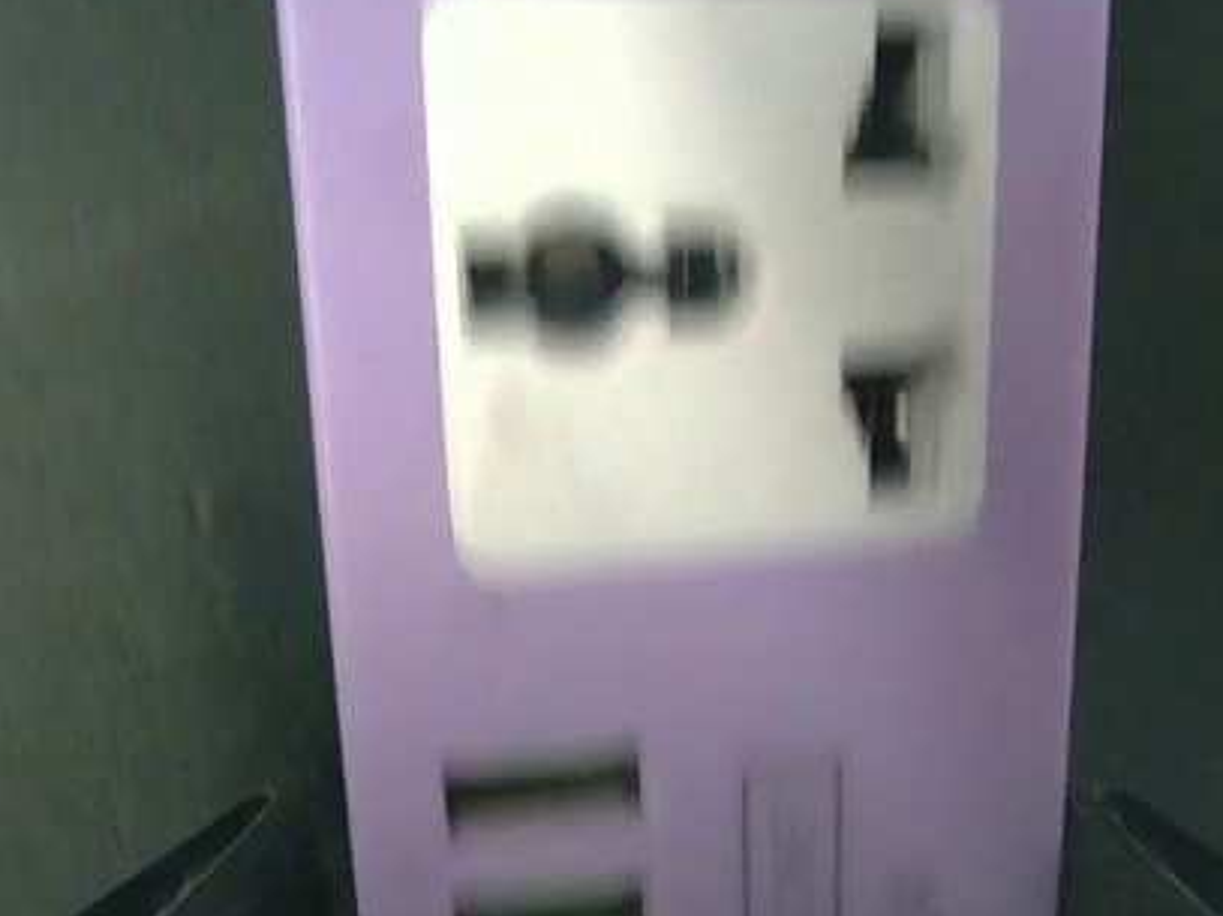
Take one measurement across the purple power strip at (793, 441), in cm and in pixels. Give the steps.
Physical size ≈ 5.2 cm
Endpoints: (317, 441), (1083, 441)
Size in the image = 1083 - 317 = 766 px
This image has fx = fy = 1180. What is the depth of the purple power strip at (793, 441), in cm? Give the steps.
Distance from the camera = focal length * physical size / size in the image = 1180 * 5.2 / 766 = 8.0 cm
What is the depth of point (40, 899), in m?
0.101
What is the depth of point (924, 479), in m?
0.080
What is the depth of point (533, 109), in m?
0.071
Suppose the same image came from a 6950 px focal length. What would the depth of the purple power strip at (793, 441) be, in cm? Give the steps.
Distance from the camera = focal length * physical size / size in the image = 6950 * 5.2 / 766 = 47.2 cm
